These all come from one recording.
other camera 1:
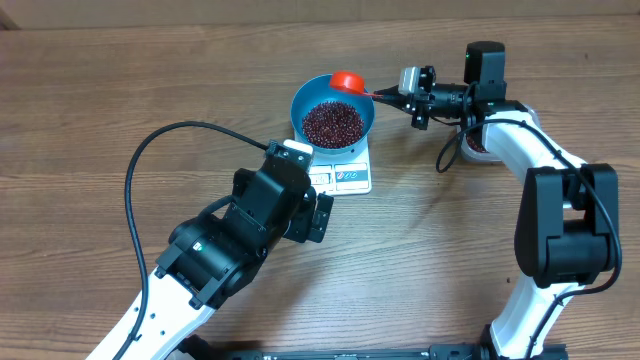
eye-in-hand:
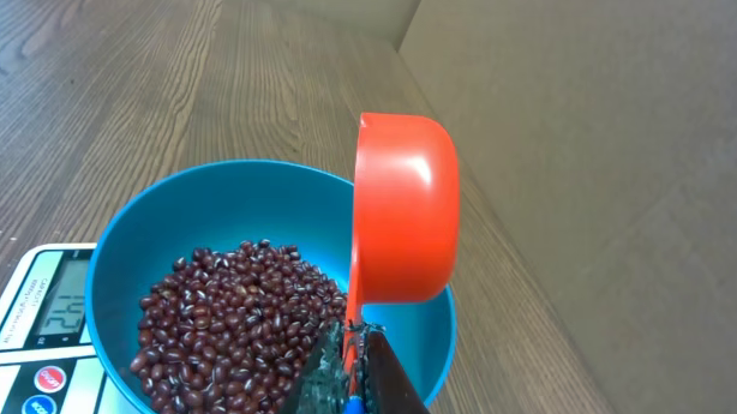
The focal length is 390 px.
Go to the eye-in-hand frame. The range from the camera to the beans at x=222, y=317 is 201 millimetres.
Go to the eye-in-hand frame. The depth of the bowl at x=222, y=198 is 232 millimetres.
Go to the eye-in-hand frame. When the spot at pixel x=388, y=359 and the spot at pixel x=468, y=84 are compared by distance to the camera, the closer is the spot at pixel x=388, y=359.
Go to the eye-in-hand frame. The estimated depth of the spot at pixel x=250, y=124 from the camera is 450 millimetres.
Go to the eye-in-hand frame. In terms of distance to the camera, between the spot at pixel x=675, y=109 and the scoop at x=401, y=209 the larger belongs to the spot at pixel x=675, y=109.
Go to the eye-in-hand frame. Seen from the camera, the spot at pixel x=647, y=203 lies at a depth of 329 millimetres.
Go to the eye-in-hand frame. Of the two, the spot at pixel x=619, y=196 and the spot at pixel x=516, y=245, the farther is the spot at pixel x=516, y=245.
